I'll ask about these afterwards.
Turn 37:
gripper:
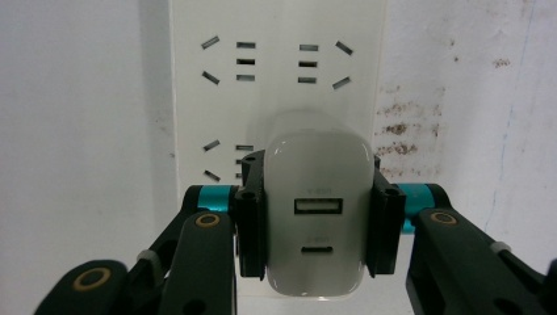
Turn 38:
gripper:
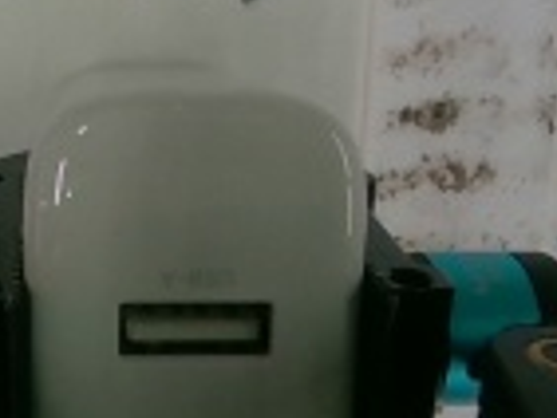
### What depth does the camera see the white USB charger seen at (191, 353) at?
That's 82 mm.

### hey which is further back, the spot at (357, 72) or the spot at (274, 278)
That's the spot at (357, 72).

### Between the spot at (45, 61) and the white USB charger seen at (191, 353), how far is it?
It's about 48 mm.

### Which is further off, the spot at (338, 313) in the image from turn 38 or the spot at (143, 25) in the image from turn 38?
It's the spot at (143, 25) in the image from turn 38.

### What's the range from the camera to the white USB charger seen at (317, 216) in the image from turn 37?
83 mm, roughly.

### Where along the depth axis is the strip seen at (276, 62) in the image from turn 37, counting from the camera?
Depth: 115 mm.

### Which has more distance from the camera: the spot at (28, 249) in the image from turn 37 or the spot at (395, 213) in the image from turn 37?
The spot at (28, 249) in the image from turn 37 is more distant.

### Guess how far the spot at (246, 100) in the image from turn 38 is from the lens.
Roughly 79 mm.

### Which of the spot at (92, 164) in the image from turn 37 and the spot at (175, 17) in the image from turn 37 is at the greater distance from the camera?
The farther one is the spot at (92, 164) in the image from turn 37.

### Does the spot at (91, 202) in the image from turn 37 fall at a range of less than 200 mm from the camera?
Yes

